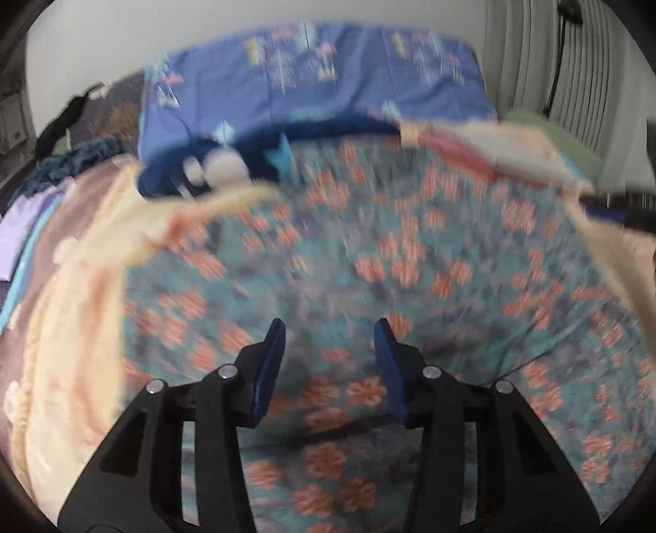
So how far away from us is pixel <237, 149> in this picture? Answer in inches. Roughly is fine.
Answer: 11 inches
If I'm looking through this camera, how far away is the dark blue garment at <230, 160>? Answer in inches. Roughly is fine.
Answer: 11 inches
Estimate the distance from the camera to the blue patterned pillow at <320, 70>. Answer in inches. Roughly is fine.
Answer: 29 inches
